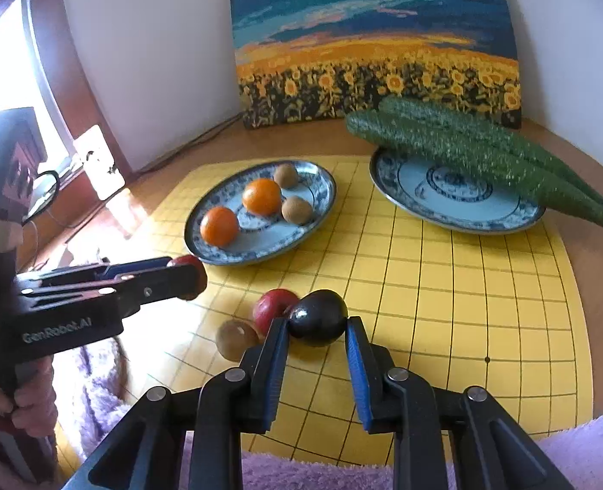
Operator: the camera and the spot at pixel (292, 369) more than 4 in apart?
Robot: yep
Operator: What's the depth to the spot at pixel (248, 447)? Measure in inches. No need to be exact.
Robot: approx. 4 in
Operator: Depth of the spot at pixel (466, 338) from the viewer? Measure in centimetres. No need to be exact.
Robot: approx. 12 cm
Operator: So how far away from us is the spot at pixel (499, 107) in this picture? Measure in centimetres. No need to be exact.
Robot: approx. 29 cm
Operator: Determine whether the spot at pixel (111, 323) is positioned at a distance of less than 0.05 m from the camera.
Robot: nope
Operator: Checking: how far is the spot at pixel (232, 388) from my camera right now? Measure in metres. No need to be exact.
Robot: approx. 0.07 m
